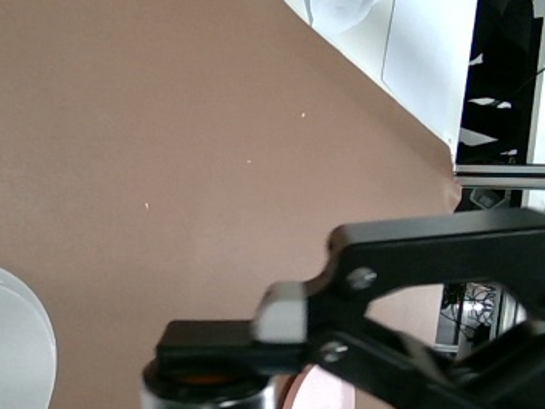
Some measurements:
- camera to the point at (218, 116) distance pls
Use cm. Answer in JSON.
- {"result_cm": 63.3}
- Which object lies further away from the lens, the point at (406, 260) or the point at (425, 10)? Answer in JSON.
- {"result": "point at (425, 10)"}
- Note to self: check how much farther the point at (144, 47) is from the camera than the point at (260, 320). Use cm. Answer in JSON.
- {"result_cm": 38.0}
